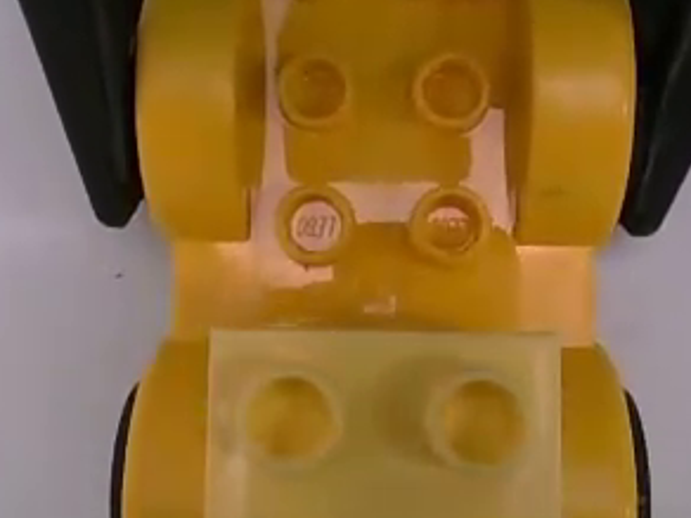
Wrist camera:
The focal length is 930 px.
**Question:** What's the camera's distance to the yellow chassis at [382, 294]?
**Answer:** It's 10.9 cm away.

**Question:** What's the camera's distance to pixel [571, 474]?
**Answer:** It's 9.9 cm away.

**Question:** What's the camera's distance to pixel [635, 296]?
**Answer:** It's 13.0 cm away.

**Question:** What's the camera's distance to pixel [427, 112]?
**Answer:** It's 10.4 cm away.

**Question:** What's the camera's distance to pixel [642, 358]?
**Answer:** It's 13.0 cm away.

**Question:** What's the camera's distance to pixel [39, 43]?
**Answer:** It's 9.9 cm away.

